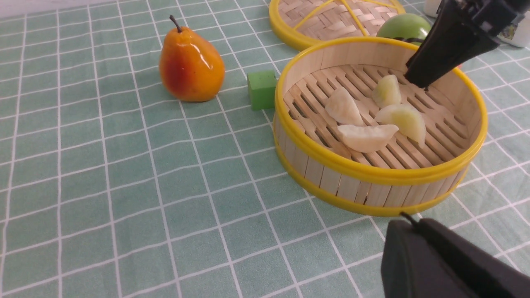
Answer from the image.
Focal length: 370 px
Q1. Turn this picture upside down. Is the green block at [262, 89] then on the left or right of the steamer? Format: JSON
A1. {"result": "right"}

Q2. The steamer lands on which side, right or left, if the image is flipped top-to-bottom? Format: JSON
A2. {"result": "right"}

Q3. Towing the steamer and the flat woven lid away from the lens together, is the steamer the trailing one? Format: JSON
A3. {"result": "yes"}

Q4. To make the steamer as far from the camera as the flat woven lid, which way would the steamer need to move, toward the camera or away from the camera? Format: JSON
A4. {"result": "away from the camera"}

